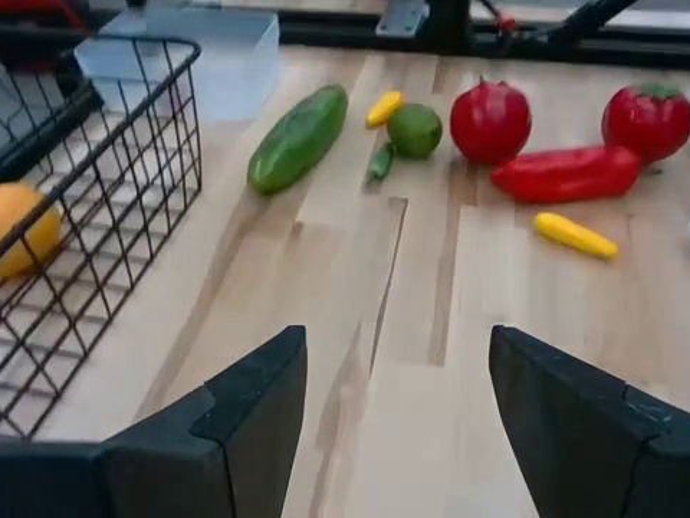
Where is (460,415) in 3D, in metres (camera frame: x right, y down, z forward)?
(0.067, 0.090, 0.267)

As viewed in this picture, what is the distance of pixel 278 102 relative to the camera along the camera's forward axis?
520 mm

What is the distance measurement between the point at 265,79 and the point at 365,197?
0.207 metres

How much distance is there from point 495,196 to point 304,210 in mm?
163

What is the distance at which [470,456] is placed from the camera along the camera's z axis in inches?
9.85

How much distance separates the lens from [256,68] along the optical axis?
1.587 feet

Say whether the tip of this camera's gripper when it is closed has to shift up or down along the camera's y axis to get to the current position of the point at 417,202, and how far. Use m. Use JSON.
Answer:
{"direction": "up", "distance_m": 0.068}

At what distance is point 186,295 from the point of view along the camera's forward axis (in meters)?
0.339

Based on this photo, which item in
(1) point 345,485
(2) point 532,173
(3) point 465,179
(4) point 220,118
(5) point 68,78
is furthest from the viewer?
(5) point 68,78

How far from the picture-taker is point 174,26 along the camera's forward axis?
0.566 m

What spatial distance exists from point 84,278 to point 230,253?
0.360ft

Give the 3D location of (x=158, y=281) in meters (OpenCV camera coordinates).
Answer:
(-0.138, 0.017, 0.350)

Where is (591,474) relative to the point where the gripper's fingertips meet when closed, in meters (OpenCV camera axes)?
(0.023, 0.011, -0.043)

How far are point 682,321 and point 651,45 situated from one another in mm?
405

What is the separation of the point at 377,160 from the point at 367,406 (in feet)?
0.758

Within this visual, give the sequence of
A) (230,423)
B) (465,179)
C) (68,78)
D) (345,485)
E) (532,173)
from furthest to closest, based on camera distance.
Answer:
(68,78)
(465,179)
(532,173)
(345,485)
(230,423)

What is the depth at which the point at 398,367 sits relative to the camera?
29.0cm

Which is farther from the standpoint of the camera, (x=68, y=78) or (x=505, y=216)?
(x=68, y=78)

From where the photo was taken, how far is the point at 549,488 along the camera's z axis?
0.079 meters

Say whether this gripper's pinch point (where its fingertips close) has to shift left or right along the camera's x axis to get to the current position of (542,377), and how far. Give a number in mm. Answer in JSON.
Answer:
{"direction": "right", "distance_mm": 21}

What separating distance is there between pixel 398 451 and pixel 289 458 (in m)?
0.181

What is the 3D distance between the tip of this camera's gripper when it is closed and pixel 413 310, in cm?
21.4

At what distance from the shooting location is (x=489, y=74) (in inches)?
21.31

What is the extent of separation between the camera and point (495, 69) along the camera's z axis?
54.9 centimetres

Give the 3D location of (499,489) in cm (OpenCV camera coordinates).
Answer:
(8.1, 12.0, 23.8)

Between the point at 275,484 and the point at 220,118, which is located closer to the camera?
the point at 275,484

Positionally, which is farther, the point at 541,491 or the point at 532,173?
the point at 532,173
